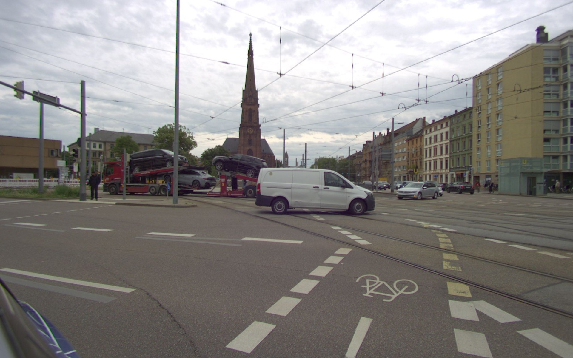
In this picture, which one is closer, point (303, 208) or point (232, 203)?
point (303, 208)

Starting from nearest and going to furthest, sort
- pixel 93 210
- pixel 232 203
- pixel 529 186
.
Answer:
pixel 93 210
pixel 232 203
pixel 529 186

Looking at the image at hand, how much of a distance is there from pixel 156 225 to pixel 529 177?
133ft

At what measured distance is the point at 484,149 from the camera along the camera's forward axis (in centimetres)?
5782

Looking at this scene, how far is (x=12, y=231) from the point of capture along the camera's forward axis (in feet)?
28.4

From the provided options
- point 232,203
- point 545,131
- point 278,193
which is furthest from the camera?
point 545,131

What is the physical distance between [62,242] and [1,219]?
6.89 meters

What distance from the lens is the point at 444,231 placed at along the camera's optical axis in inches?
321

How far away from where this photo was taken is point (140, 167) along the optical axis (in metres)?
25.9

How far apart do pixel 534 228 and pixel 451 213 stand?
4.36m

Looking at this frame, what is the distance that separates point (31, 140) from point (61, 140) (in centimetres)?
395

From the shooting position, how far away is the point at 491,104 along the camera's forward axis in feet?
183

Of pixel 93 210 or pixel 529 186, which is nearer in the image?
pixel 93 210

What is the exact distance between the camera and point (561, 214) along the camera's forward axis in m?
13.4

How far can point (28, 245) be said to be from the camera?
268 inches

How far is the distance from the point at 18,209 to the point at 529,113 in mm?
61997

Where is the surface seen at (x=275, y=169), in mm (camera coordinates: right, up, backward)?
(-273, 334, -12080)

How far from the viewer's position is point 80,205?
16074 millimetres

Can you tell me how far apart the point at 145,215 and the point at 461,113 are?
72.2 metres

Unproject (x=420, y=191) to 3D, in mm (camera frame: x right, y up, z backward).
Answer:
(11025, -1015, -23647)

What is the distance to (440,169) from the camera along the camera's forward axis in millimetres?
75511

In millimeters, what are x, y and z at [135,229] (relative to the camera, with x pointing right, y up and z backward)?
(-4388, -1491, -8915)
